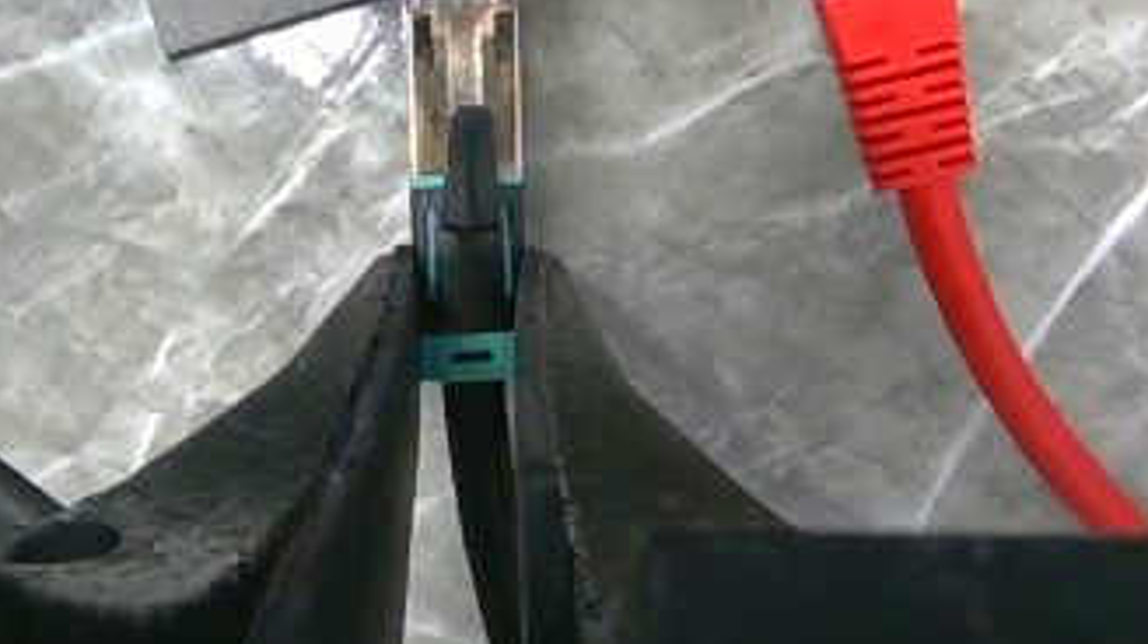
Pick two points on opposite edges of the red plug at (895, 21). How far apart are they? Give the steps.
True span ≈ 1.3 cm
Edges: (829, 38), (958, 6)
Span in pixels = sqrt((958 - 829)^2 + (38 - 6)^2) = 133 px
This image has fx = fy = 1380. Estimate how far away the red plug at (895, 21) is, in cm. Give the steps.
Distance = focal length * true span / span in pixels = 1380 * 1.3 / 133 = 13.5 cm
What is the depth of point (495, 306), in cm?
14.0
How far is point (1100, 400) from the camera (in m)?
0.158
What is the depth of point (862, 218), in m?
0.157
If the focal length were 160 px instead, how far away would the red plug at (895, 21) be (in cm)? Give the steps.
Distance = focal length * true span / span in pixels = 160 * 1.3 / 133 = 1.6 cm
